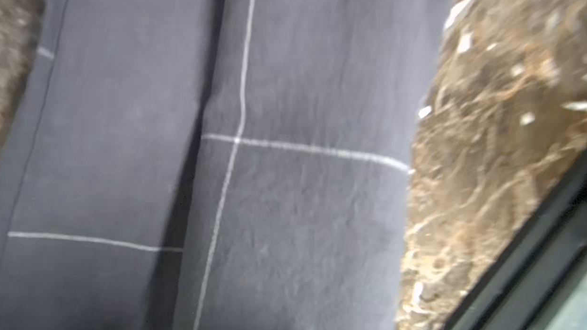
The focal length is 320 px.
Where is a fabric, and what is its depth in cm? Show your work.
Pixel: (237, 272)
Endpoints: (5, 146), (404, 218)
Span in the image = √((404 - 5)² + (218 - 146)²) = 405 px
Physical span ≈ 13.3 cm
Depth = focal length · physical span / span in the image = 320 · 13.3 / 405 = 10.5 cm
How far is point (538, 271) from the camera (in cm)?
19.6
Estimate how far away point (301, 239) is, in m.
0.10
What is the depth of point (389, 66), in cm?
10.0
